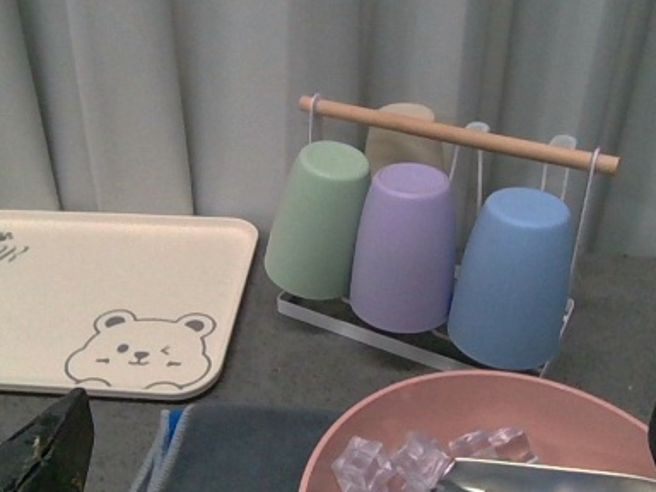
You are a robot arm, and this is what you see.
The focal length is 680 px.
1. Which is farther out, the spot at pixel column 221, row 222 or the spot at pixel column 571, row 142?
spot at pixel column 221, row 222
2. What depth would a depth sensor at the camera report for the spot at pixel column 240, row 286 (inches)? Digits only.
24.6
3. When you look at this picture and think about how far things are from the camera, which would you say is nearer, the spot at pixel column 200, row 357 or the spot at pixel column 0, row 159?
spot at pixel column 200, row 357
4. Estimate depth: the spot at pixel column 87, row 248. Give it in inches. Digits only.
26.9
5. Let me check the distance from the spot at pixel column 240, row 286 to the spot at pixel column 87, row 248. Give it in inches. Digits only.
7.0
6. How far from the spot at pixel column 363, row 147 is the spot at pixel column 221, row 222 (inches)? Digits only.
7.4
